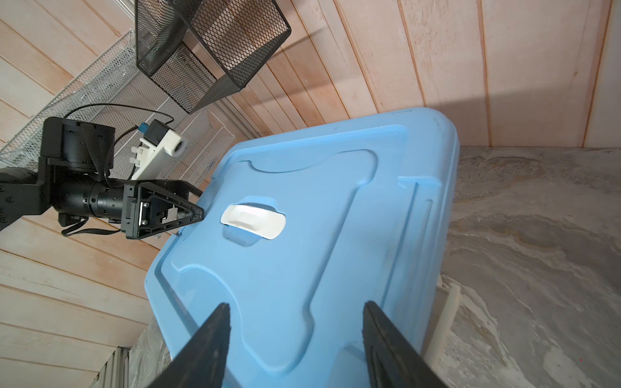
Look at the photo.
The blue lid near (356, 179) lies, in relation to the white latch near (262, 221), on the right side of it in the image.
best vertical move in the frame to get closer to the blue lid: up
